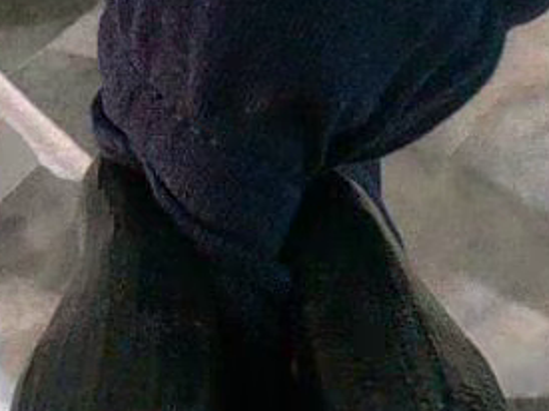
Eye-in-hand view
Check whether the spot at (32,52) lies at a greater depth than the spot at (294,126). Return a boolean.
true

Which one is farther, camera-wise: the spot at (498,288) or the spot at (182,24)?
spot at (498,288)

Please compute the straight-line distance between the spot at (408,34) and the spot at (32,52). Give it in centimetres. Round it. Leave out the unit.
107

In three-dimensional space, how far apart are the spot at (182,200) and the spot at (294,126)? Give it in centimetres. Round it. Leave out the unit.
1

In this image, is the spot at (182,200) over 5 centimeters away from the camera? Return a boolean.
true

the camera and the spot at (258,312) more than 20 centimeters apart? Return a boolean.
false

